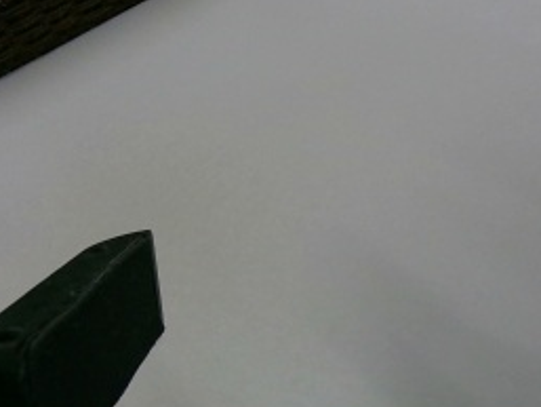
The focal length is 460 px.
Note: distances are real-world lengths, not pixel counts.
line length the point at (365, 5) to the point at (112, 159) ... 21 cm
estimated 3D distance, the point at (249, 148) to the point at (409, 405) ... 16 cm
larger camera distance the point at (396, 327) or the point at (249, 148) ... The point at (249, 148)
front-most of the point at (409, 405), the point at (264, 76) ... The point at (409, 405)
